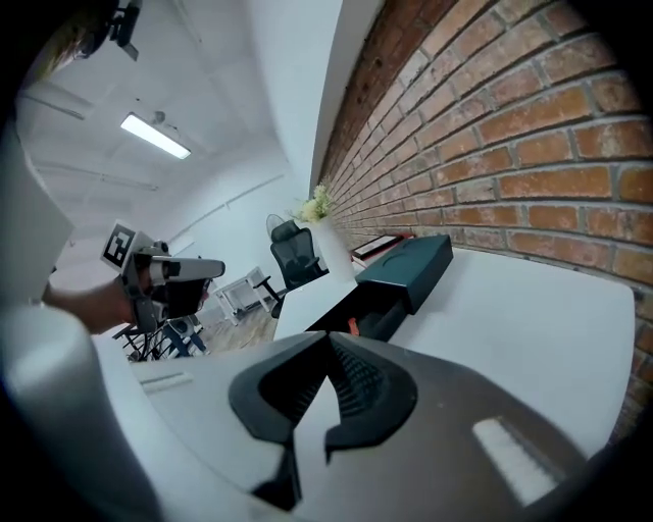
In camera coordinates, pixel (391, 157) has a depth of 19.6 inches.
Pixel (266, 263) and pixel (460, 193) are 120.8 inches apart.
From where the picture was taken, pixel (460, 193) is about 12.4 inches away.
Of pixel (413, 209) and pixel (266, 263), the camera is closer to pixel (413, 209).
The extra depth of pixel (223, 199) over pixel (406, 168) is 82.0 inches.
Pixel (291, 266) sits 64.8 inches from the camera.
